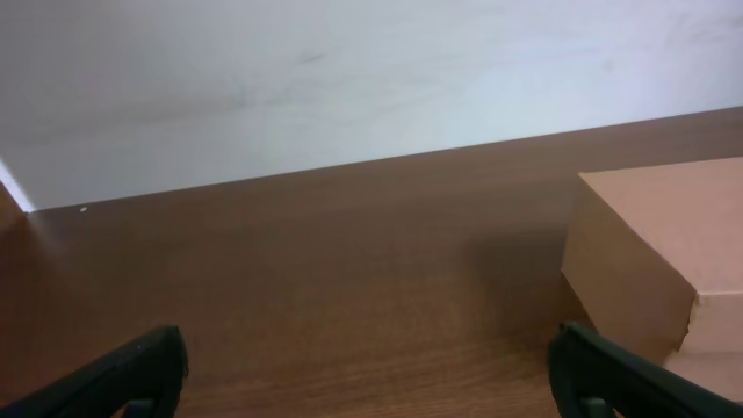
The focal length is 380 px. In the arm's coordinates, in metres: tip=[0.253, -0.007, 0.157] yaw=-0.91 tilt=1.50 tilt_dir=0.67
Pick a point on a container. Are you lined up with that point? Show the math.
Container: pixel (662, 251)
Spot straight below the gripper: below the image
Gap right in the image ~ 0.155 m
Gap up in the image ~ 0.105 m
Image right, in the arm's axes = (cos(yaw), sin(yaw)) = (cos(-0.91), sin(-0.91)) = (0.614, -0.790)
Image up, in the arm's axes = (-sin(yaw), cos(yaw)) = (0.790, 0.614)
Move = gap right * image right + gap up * image up = 0.155 * (0.614, -0.790) + 0.105 * (0.790, 0.614) = (0.178, -0.058) m
Target = tip + move = (0.253, -0.007) + (0.178, -0.058) = (0.431, -0.065) m
Distance to move = sqrt(0.178**2 + (-0.058)**2) = 0.187 m
Lined up (within 0.02 m)? 0.187 >= 0.02, so no
